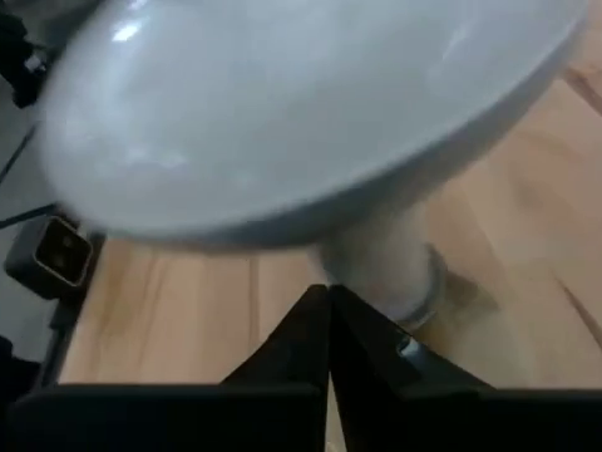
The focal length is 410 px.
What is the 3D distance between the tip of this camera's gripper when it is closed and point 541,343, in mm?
121

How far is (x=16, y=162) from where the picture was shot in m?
2.354

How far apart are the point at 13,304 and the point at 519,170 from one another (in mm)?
1780

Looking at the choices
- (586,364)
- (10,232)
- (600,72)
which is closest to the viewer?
(586,364)

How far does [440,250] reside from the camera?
0.222 metres

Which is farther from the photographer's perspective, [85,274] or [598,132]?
[85,274]

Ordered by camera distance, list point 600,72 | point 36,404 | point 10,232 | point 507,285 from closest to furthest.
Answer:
point 36,404 → point 507,285 → point 600,72 → point 10,232

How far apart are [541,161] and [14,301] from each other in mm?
1795

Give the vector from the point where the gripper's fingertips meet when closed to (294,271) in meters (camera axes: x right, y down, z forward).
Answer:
(-0.012, 0.008, 0.136)

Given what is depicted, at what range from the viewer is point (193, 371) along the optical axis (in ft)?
0.732

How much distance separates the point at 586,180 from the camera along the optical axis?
0.221m

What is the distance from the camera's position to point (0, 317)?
1.468 m

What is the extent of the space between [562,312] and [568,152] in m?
0.103

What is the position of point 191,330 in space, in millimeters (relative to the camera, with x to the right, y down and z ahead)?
(-66, 63, 242)

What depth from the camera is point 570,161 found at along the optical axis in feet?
0.759

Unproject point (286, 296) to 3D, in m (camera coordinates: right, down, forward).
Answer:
(-0.009, 0.041, 0.236)

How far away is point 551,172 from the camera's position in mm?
231

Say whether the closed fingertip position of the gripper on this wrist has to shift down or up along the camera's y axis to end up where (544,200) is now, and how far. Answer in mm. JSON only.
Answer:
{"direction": "up", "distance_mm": 33}

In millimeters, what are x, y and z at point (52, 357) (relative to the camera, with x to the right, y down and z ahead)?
(-167, 88, 265)

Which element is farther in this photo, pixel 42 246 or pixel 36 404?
pixel 42 246

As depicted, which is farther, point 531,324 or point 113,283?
point 113,283

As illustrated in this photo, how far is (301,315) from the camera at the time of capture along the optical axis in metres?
0.083

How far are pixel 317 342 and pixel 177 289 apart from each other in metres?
0.215

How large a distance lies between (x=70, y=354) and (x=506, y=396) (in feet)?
0.951

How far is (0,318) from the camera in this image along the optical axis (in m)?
1.467

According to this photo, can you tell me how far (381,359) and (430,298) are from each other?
0.477ft

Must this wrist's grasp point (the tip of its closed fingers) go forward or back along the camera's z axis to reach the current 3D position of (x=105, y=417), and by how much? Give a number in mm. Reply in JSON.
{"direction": "back", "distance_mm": 75}
